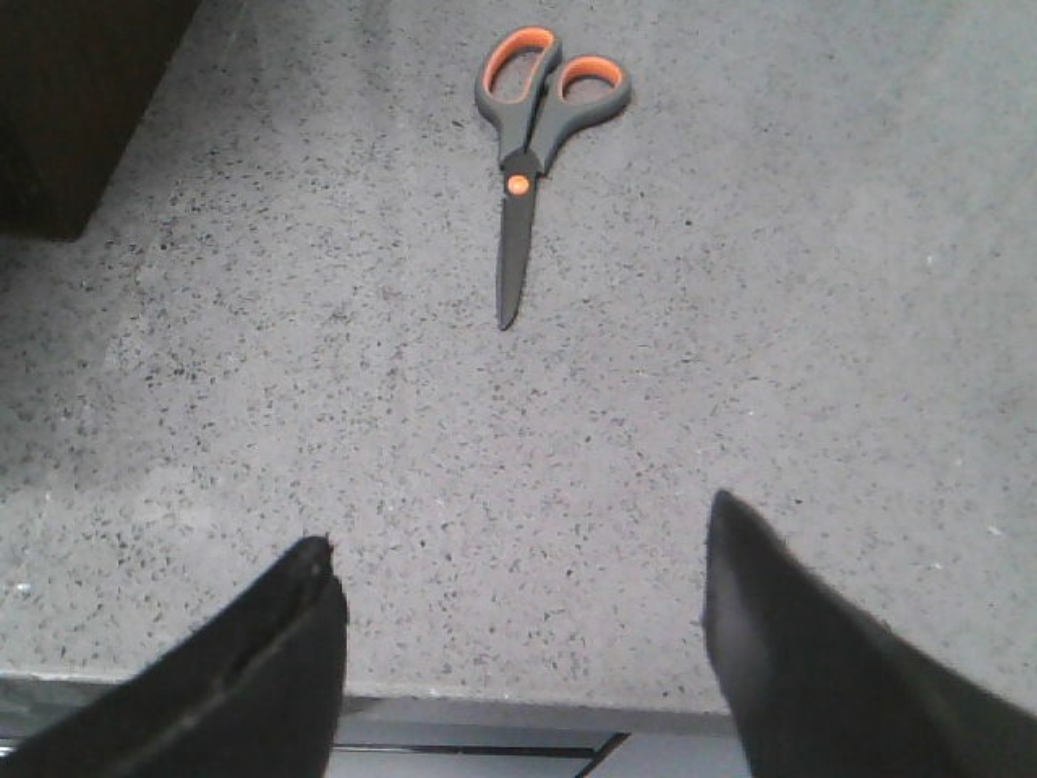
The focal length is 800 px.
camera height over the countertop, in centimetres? 26.2 centimeters.
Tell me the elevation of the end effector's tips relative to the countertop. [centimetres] 14.8 centimeters.
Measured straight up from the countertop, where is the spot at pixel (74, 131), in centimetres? 3.5 centimeters.
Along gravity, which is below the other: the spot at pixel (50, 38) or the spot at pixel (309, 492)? The spot at pixel (309, 492).
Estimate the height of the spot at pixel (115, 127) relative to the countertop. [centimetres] 1.5 centimeters.
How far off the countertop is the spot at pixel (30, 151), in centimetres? 4.8 centimeters.
